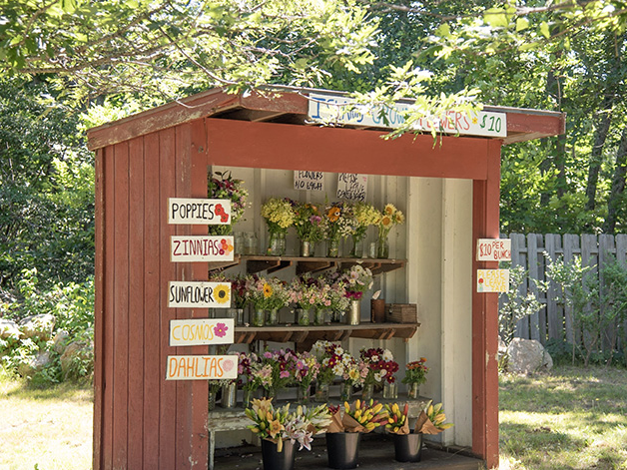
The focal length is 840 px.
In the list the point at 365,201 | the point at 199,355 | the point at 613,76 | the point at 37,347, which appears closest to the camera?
the point at 199,355

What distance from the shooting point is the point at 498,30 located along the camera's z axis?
3745 millimetres

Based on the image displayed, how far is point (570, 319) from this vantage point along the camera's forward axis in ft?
36.8

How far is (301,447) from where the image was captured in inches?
219

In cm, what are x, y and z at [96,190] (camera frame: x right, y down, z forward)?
(-156, -32, 607)

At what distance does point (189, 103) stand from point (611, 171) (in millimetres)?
13703

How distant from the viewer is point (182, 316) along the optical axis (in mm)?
5035

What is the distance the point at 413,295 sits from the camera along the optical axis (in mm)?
6910

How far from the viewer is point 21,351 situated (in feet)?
33.4

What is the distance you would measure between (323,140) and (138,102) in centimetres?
645

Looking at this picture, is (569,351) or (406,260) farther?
(569,351)

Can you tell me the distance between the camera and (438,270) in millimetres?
6699

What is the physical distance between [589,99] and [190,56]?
9453 mm

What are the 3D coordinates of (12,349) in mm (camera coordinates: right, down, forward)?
(-3673, 1402, 10276)

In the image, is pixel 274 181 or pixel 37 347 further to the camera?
pixel 37 347

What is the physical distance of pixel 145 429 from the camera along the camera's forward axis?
5.38 meters

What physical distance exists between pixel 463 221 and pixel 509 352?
4.51 m

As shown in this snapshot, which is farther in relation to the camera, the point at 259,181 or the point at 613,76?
the point at 613,76

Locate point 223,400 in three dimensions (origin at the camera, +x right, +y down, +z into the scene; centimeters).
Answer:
(-63, 116, 585)

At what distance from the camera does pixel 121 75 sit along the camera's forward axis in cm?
580

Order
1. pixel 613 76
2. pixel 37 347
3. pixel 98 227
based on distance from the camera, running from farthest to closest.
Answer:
pixel 613 76
pixel 37 347
pixel 98 227

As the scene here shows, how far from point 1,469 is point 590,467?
4333 millimetres

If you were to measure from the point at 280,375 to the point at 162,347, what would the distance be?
1134 mm
